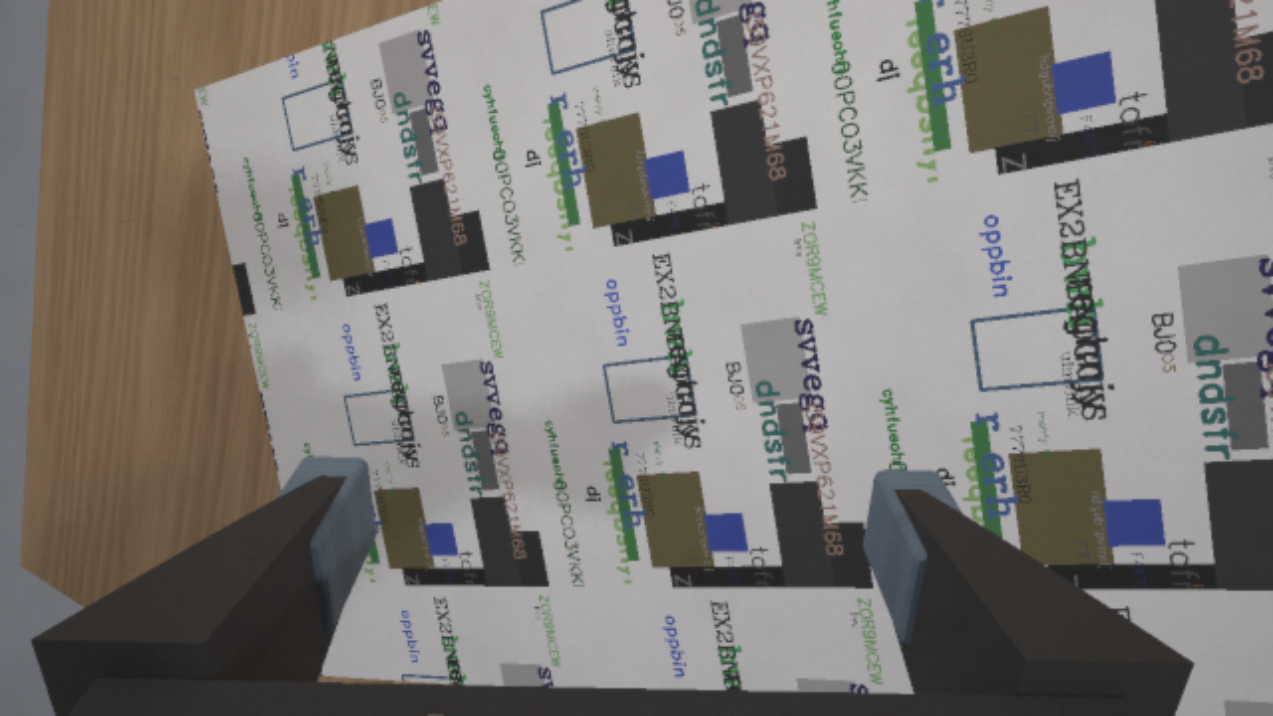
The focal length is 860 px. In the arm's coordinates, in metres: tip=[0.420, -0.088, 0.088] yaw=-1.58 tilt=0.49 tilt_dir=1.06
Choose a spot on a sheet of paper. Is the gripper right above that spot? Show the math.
Sheet of paper: at (764, 321)
Spot straight below the gripper: (782, 385)
Error right in the picture: about -0.006 m
Error up in the picture: about 0.016 m
Picture right, in the arm's axes = (cos(yaw), sin(yaw)) = (cos(-1.58), sin(-1.58)) = (-0.009, -1.000)
Picture up, in the arm's axes = (-sin(yaw), cos(yaw)) = (1.000, -0.009)
Move = error right * picture right + error up * picture up = -0.006 * (-0.009, -1.000) + 0.016 * (1.000, -0.009) = (0.016, 0.006) m
New position = tip + move = (0.420, -0.088) + (0.016, 0.006) = (0.436, -0.082) m
Distance to move = sqrt(0.016^2 + 0.006^2) = 0.017 m
Lined up (within 0.02 m)? 0.017 < 0.02, so yes
